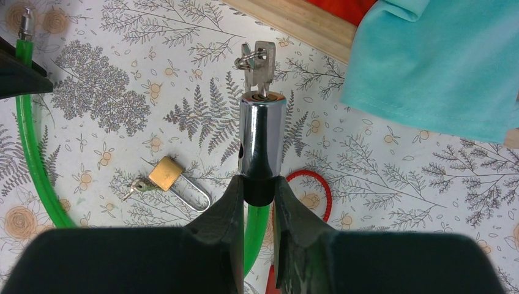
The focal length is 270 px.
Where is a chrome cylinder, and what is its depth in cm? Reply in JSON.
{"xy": [262, 111], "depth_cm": 12.6}
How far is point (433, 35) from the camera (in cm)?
21.2
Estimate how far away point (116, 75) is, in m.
0.297
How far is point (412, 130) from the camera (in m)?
0.277
